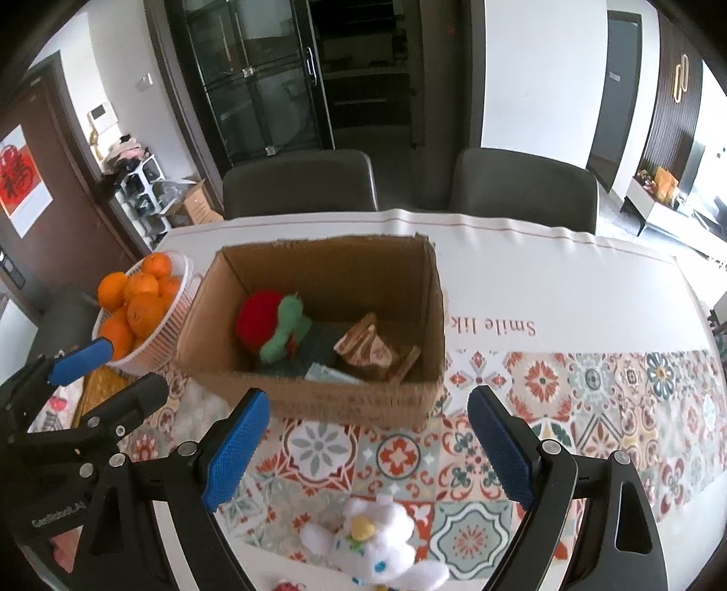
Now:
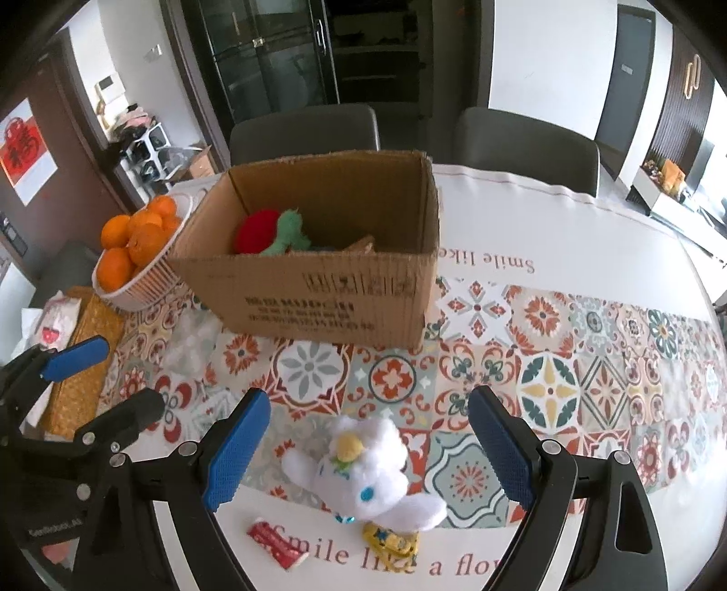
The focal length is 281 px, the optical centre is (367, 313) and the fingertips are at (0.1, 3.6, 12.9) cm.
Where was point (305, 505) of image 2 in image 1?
[323, 566]
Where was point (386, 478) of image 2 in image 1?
[396, 553]
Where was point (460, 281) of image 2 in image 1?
[462, 353]
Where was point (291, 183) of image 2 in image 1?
[290, 265]
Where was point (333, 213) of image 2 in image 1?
[334, 293]
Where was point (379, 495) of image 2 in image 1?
[390, 567]
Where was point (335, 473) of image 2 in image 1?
[351, 549]
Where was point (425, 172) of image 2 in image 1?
[428, 259]
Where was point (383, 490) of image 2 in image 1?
[394, 563]
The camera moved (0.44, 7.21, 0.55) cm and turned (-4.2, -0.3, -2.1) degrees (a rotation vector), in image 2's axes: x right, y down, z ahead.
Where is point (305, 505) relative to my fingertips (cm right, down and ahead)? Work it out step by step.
In image 1: (323, 566)
Lens distortion: too large to triangulate
Depth by eye ≈ 22.8 cm
Right of the camera ≈ -6.2 cm
Down from the camera ≈ 19.3 cm
From the fingertips = (right, down, depth) - fingertips = (-6.2, 19.3, 22.8) - (0.1, 3.6, 12.9) = (-6.3, 15.7, 9.9) cm
Is that point where the fingertips would close? no
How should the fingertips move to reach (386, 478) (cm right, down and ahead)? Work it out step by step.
In image 1: (396, 553)
Lens distortion: too large to triangulate
Depth by eye ≈ 18.9 cm
Right of the camera ≈ 1.4 cm
Down from the camera ≈ 12.8 cm
From the fingertips = (right, down, depth) - fingertips = (1.4, 12.8, 18.9) - (0.1, 3.6, 12.9) = (1.3, 9.2, 6.0) cm
Is that point where the fingertips would close? no
